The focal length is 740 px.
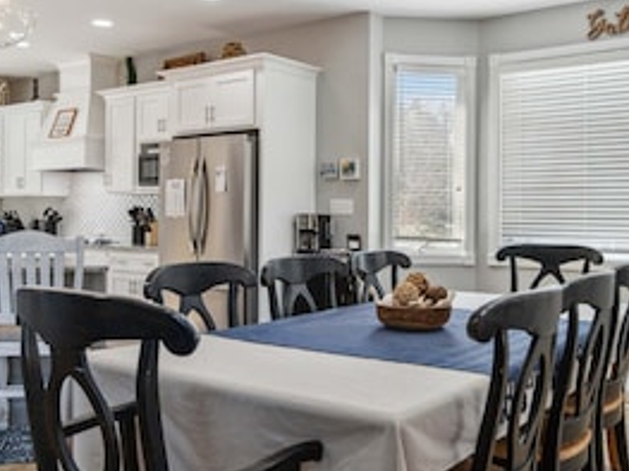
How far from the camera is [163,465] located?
1.34 m

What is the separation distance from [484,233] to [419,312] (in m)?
3.25

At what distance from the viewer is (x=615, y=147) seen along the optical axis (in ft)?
16.7

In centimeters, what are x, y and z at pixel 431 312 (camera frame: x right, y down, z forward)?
(38, 25, 241)

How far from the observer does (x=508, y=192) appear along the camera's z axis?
5.49 metres

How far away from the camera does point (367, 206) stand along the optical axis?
5439 mm

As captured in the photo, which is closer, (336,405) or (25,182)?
(336,405)

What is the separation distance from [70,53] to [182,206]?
2254mm

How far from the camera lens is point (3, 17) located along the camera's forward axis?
11.7 ft

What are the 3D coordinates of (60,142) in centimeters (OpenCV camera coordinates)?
(-240, -87, 705)

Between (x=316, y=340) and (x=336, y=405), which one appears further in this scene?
(x=316, y=340)

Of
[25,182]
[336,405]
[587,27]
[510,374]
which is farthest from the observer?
[25,182]

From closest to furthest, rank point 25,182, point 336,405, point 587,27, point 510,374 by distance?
point 336,405, point 510,374, point 587,27, point 25,182

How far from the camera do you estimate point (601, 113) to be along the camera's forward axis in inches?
202

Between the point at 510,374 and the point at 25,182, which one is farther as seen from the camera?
the point at 25,182

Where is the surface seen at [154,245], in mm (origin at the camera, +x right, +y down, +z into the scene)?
(-1395, 93, 6459)

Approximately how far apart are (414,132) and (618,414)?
3092mm

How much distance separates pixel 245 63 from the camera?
214 inches

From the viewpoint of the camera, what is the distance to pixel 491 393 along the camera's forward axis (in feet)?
5.16

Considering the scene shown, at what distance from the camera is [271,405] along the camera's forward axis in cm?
159

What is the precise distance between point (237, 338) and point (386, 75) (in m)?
3.65

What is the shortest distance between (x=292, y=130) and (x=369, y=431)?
4.25 meters

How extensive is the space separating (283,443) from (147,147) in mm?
5104
